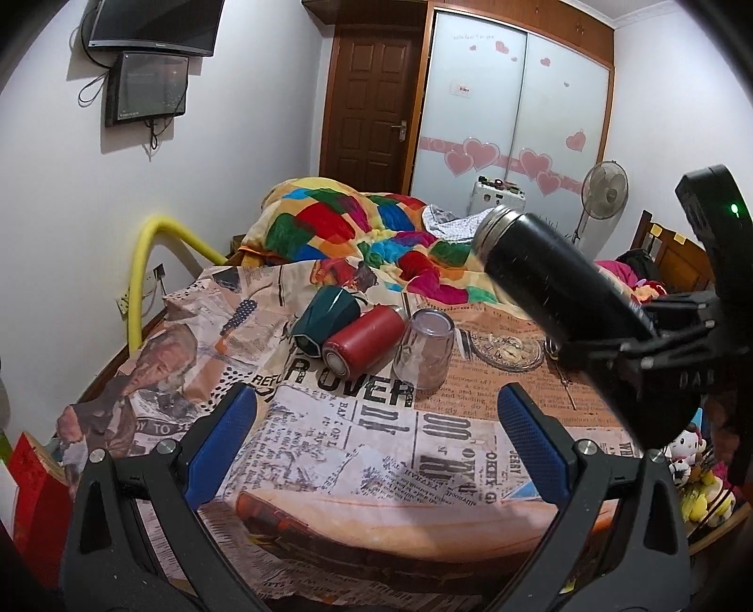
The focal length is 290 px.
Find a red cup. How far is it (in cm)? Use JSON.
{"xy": [365, 342], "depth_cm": 35.4}
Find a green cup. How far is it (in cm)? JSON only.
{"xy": [325, 325], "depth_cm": 36.9}
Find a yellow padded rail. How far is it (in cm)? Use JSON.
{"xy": [141, 264], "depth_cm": 88.7}
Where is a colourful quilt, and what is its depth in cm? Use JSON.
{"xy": [358, 231], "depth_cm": 86.8}
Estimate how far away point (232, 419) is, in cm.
8.8
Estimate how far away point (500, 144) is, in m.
1.809
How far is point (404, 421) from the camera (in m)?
0.319
